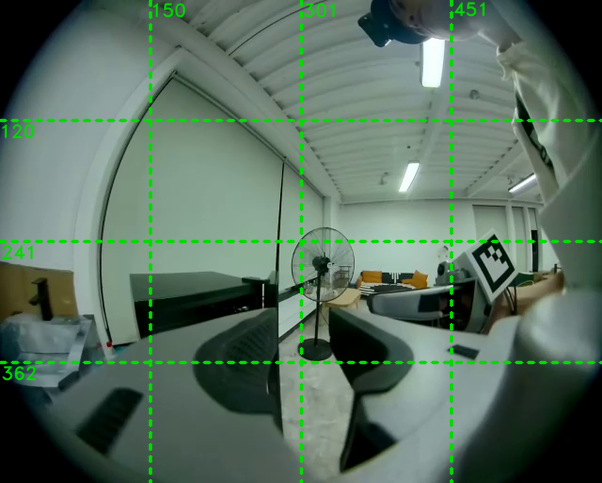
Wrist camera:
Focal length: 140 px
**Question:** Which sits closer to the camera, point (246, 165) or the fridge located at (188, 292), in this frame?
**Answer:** The fridge located at (188, 292).

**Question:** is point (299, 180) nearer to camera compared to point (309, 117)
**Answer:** No.

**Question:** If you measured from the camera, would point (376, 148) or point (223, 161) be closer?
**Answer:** Point (223, 161).

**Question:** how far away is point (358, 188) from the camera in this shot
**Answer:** 3.53 metres.

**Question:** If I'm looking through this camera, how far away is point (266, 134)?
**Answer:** 1.53 metres.

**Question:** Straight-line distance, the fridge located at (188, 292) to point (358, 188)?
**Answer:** 4.00 metres.

